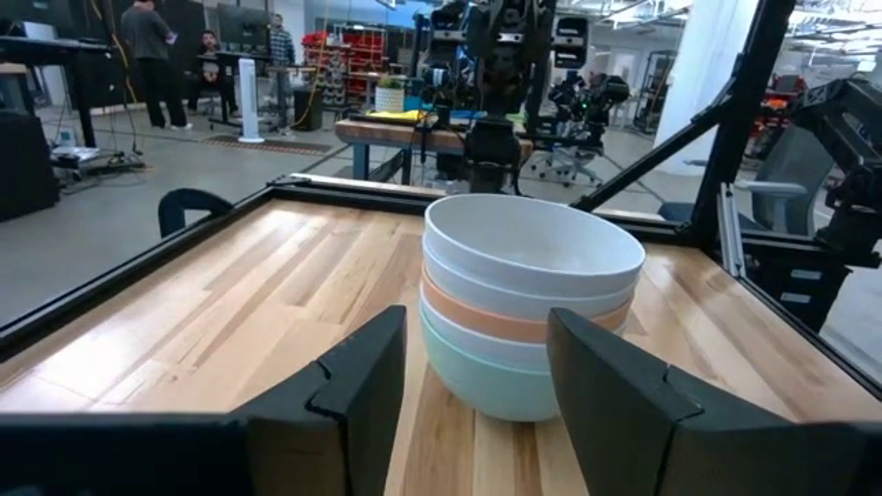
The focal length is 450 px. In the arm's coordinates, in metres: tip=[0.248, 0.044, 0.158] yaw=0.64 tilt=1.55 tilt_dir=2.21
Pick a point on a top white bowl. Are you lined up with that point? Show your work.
Top white bowl: pixel (528, 245)
Spot straight below the gripper: below the image
Offset right in the image ~ 0.063 m
Offset up in the image ~ 0.249 m
Image right, in the arm's axes = (cos(yaw), sin(yaw)) = (cos(0.64), sin(0.64)) = (0.802, 0.597)
Image up, in the arm's axes = (-sin(yaw), cos(yaw)) = (-0.597, 0.802)
Move = offset right * image right + offset up * image up = 0.063 * (0.802, 0.597) + 0.249 * (-0.597, 0.802) = (-0.098, 0.237) m
Target = tip + move = (0.248, 0.044) + (-0.098, 0.237) = (0.150, 0.281) m
Distance to move = sqrt((-0.098)**2 + 0.237**2) = 0.256 m
Lined up (within 0.02 m)? 0.256 >= 0.02, so no
